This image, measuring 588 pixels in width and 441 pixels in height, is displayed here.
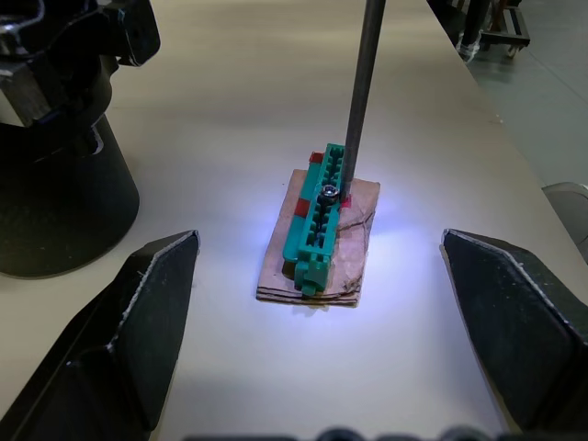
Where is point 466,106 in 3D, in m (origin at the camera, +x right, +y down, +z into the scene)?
(0.077, -0.048, 0.161)

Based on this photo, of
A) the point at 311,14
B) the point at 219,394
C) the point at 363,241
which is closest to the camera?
the point at 219,394

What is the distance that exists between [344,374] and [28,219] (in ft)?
0.274

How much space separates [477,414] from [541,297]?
0.033 meters

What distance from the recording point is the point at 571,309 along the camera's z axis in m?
0.062

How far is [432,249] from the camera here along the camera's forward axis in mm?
109

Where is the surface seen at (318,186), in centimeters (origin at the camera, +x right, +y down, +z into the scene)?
(0.7, -0.8, 10.2)

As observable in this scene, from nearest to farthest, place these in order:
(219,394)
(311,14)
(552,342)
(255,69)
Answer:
(552,342)
(219,394)
(255,69)
(311,14)

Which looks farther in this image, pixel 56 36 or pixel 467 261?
pixel 467 261

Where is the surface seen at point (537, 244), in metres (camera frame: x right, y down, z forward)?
(0.075, 0.009, 0.110)

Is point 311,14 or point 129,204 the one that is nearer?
point 129,204

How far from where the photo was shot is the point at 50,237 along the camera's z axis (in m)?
0.091

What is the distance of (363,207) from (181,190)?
0.062 metres

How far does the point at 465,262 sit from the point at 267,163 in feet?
0.246

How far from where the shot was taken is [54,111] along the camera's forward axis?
0.237 ft

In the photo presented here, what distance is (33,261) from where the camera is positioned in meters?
0.095

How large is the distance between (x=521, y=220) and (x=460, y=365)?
56mm

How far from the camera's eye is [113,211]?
104 millimetres

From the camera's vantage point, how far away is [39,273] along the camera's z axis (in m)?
0.098

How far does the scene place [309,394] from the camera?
8.2 cm

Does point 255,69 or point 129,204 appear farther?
point 255,69

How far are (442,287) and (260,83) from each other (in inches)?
4.87

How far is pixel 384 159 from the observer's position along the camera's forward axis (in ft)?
0.446
